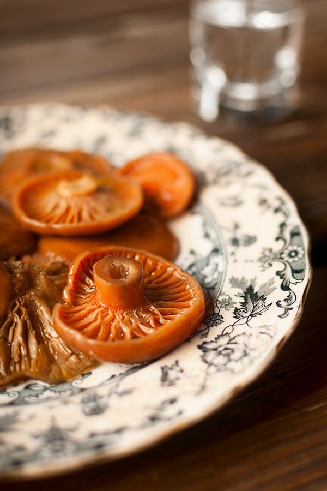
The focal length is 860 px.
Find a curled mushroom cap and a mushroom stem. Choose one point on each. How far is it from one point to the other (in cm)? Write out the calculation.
Curled mushroom cap: pixel (127, 305), depth: about 34.0 cm
Mushroom stem: pixel (119, 282), depth: about 33.5 cm
Offset across the image: about 1.0 cm
Depth offset = 34.0 - 33.5 = 0.5 cm
Distance = sqrt(offset across the image^2 + depth offset^2) = sqrt(1.0^2 + 0.5^2) = 1.1 cm
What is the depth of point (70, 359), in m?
0.334
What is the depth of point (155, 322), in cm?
33.7
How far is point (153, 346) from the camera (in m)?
0.323
